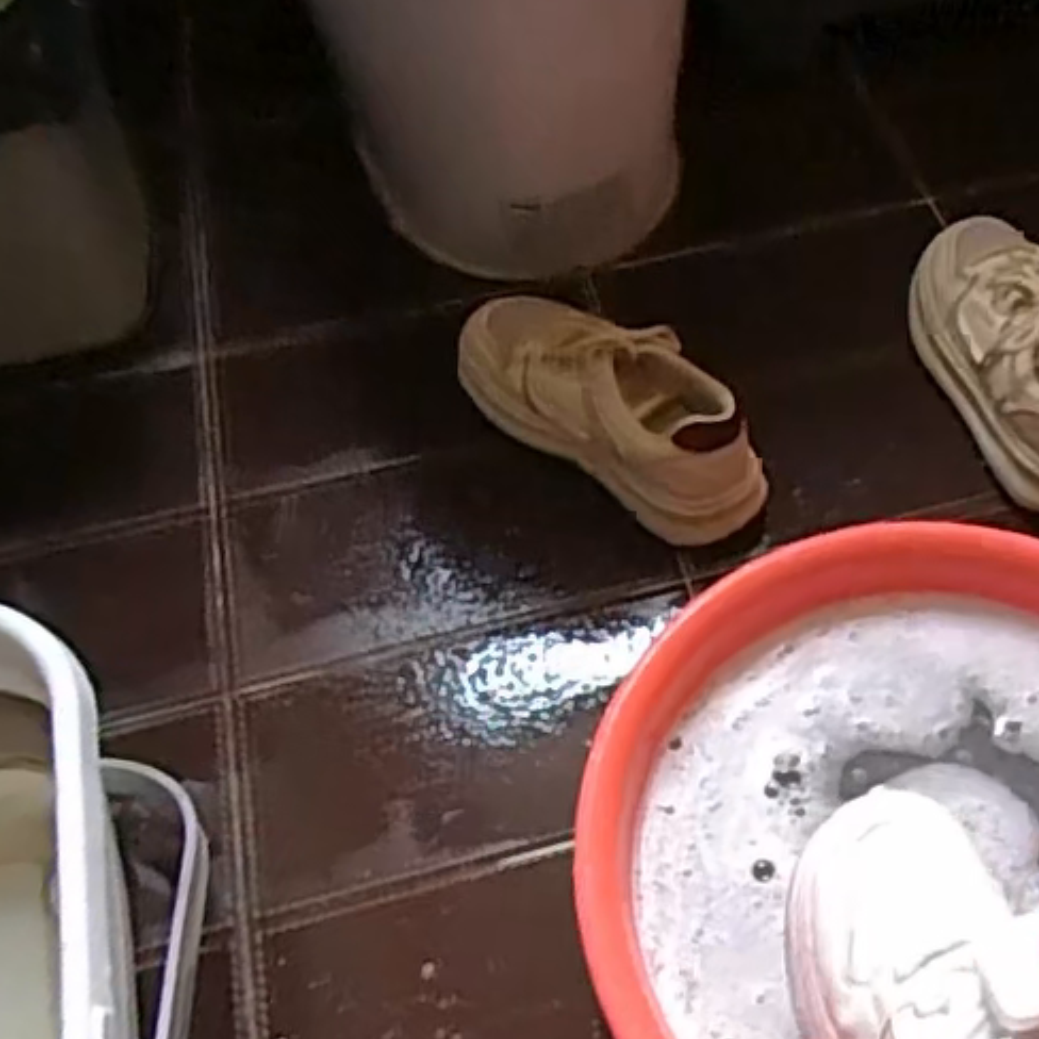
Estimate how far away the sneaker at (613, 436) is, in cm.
81.4
